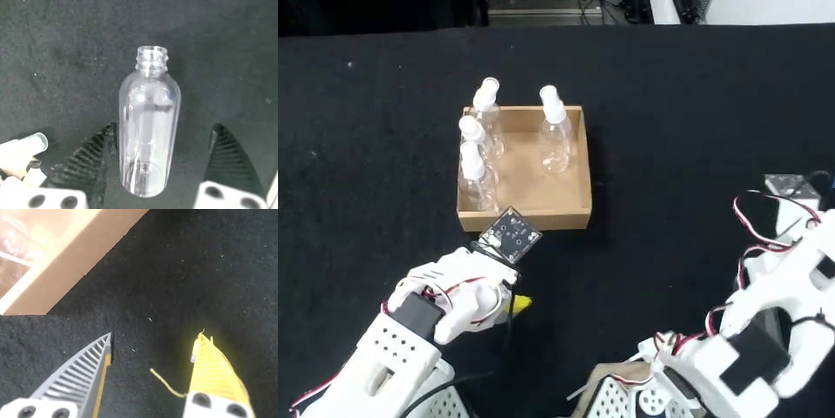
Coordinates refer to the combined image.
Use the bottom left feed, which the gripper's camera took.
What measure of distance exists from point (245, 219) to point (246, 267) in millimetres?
43

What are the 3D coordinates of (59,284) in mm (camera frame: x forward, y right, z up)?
(159, -60, 21)

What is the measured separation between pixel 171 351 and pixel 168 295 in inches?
1.89

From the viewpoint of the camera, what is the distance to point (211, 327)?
16.4 cm

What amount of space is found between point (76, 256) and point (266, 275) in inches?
5.98

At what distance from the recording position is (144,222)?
0.179m

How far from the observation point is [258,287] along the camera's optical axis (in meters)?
0.162

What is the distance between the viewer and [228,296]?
165mm

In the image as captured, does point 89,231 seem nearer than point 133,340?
Yes

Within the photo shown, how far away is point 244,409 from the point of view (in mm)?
72

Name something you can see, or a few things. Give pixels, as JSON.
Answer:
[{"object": "thin yellow strand", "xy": [165, 383]}]

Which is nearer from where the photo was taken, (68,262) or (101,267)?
(68,262)

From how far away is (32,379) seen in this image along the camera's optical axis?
0.179 meters

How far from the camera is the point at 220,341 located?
0.534 ft

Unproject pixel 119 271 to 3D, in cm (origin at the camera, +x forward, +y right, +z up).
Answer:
(17.8, -1.3, 3.6)

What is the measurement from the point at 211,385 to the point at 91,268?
138 mm

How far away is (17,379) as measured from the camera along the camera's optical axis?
18.0 centimetres

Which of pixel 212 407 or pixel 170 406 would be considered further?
pixel 170 406
